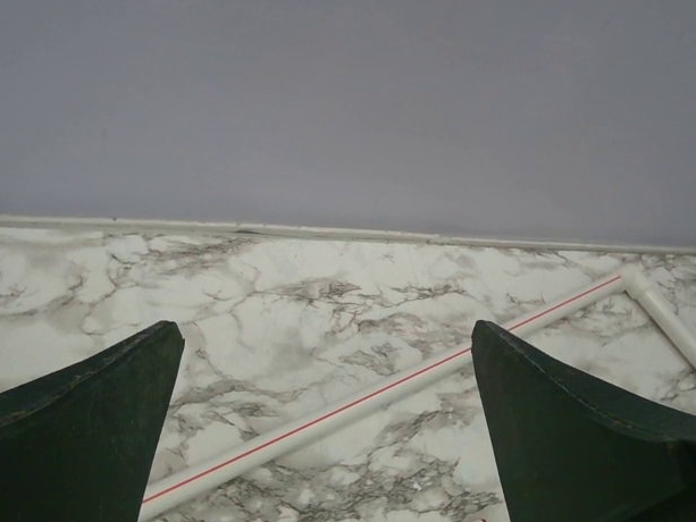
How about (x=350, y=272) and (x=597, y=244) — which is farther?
(x=597, y=244)

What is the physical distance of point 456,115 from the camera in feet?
1.71

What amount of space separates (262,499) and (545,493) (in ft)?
1.33

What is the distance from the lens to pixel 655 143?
1.957 ft

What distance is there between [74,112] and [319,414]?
14.81 inches

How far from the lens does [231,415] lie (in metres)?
0.48

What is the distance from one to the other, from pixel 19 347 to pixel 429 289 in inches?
17.87

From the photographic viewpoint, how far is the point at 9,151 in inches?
19.32

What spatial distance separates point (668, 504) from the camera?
6.0 cm

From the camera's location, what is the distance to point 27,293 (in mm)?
502

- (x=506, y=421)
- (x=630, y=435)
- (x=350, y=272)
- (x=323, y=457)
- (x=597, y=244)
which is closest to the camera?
(x=630, y=435)

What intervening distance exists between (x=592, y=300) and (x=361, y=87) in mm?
447

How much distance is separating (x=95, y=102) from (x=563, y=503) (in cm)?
49.9

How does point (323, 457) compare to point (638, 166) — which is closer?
point (323, 457)

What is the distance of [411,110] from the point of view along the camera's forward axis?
0.51 meters

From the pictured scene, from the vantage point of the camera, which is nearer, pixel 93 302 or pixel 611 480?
pixel 611 480

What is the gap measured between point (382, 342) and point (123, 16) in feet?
1.33

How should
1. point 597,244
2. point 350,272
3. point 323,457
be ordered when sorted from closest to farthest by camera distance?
point 323,457, point 350,272, point 597,244

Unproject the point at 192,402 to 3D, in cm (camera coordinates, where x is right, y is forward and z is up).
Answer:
(-15.3, 47.8, -13.9)

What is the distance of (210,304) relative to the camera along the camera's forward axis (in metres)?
0.55

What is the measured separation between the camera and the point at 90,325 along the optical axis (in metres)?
0.50

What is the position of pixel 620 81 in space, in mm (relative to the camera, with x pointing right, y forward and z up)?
(282, 508, 186)

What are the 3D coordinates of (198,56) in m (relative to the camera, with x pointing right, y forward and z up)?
(-0.131, 0.431, 0.179)
